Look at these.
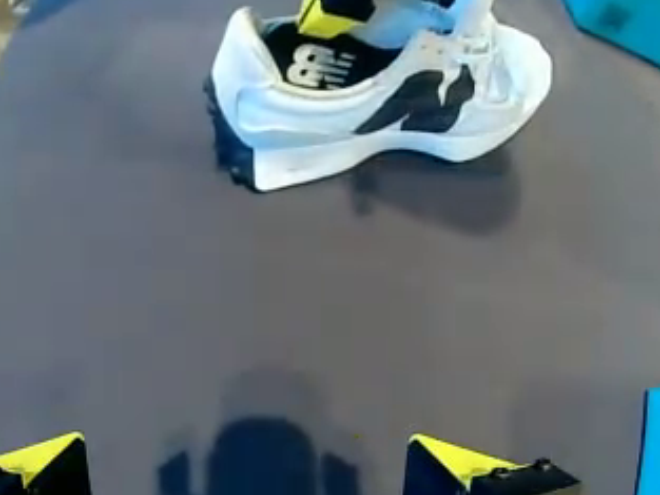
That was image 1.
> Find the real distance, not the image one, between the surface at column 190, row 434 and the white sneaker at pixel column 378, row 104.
Approximately 23.8 centimetres.
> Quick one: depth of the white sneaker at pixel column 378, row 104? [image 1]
Approximately 26.4 centimetres.
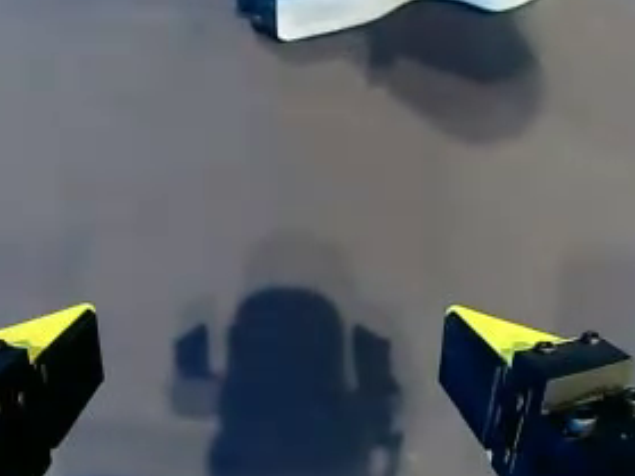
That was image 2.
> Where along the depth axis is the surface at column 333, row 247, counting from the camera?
Approximately 28.6 centimetres.
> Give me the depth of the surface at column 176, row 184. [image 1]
Approximately 31.0 centimetres.
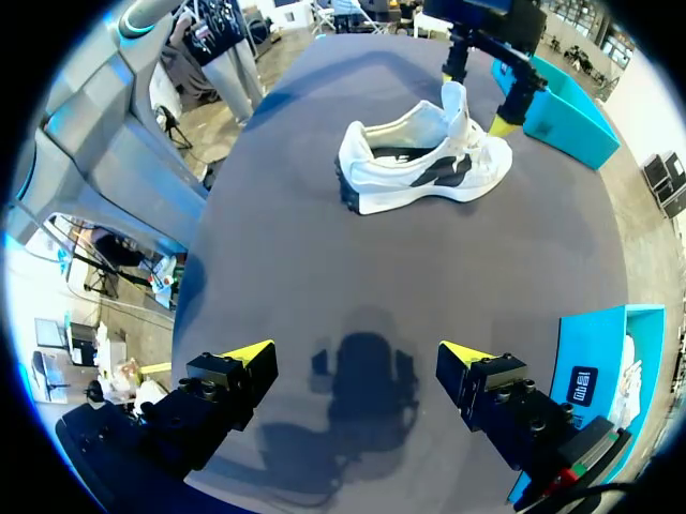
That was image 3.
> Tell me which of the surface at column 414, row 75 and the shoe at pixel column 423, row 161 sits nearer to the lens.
The shoe at pixel column 423, row 161.
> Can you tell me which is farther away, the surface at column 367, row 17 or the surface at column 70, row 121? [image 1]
The surface at column 70, row 121.
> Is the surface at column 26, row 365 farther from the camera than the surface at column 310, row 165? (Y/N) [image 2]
N.
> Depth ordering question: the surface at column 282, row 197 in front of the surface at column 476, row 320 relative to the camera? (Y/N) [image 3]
N.
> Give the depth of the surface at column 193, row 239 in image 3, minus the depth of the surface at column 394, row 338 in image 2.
4.3 centimetres.
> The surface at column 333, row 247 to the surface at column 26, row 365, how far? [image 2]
Approximately 22.1 centimetres.
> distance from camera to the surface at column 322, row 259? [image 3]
Approximately 30.1 centimetres.
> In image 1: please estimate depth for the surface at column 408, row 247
Approximately 31.2 centimetres.
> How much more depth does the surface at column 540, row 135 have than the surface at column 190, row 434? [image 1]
Approximately 11.2 centimetres.
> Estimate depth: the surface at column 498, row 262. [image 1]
Approximately 31.7 centimetres.
